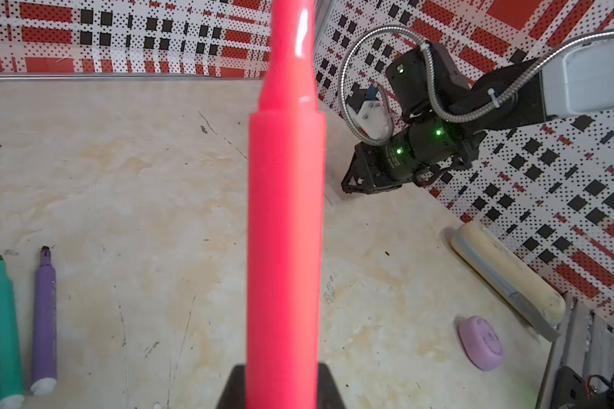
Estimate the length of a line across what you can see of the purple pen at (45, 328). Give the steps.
Physical size ≈ 11.6 cm
Opposite edges: (43, 394), (48, 248)
Apparent size = √((48 − 43)² + (394 − 248)²) = 146 px
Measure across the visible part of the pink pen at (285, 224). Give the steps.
Physical size ≈ 1.3 cm
Opposite edges: (248, 224), (321, 225)
Apparent size = √((321 − 248)² + (225 − 224)²) = 73 px
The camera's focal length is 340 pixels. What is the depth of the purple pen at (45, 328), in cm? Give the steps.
Depth = focal length × physical size / apparent size = 340 × 11.6 / 146 = 27.0 cm
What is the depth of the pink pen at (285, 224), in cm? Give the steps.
Depth = focal length × physical size / apparent size = 340 × 1.3 / 73 = 6.1 cm
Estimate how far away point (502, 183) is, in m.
0.65
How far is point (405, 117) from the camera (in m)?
0.42
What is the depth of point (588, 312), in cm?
58.1
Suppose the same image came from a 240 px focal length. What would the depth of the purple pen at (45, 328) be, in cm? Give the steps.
Depth = focal length × physical size / apparent size = 240 × 11.6 / 146 = 19.1 cm
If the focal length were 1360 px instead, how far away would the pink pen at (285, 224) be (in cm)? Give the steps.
Depth = focal length × physical size / apparent size = 1360 × 1.3 / 73 = 24.2 cm
